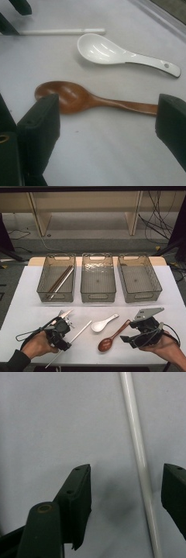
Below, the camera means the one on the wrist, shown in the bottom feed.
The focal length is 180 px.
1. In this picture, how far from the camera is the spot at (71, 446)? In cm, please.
11.6 centimetres
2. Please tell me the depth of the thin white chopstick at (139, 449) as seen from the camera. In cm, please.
11.2 centimetres
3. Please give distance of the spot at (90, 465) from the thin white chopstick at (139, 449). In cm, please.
3.4 centimetres
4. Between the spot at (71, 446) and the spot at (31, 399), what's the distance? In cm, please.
4.0 centimetres
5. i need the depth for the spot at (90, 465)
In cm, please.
11.3 centimetres
